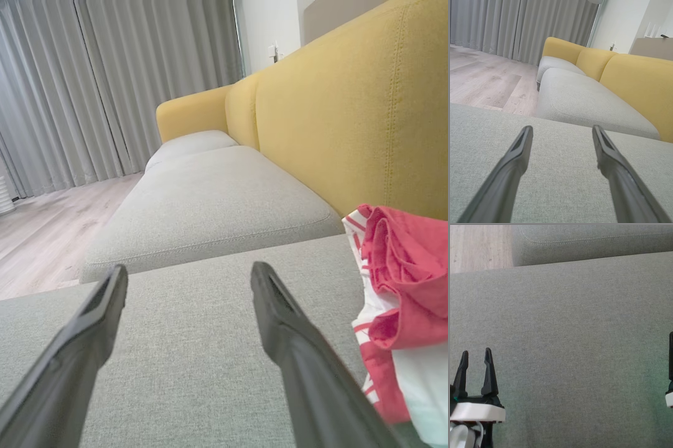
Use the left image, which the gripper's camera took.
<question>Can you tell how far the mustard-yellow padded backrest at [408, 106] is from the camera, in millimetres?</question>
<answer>501 millimetres</answer>
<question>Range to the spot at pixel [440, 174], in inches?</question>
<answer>20.8 inches</answer>
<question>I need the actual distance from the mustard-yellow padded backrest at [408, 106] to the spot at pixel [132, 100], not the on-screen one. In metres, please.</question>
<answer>3.371 metres</answer>
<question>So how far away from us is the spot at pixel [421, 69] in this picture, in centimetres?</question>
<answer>48.3 centimetres</answer>
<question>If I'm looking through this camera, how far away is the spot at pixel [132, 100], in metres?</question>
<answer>3.381 metres</answer>
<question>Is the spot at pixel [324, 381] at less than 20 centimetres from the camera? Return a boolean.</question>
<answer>true</answer>
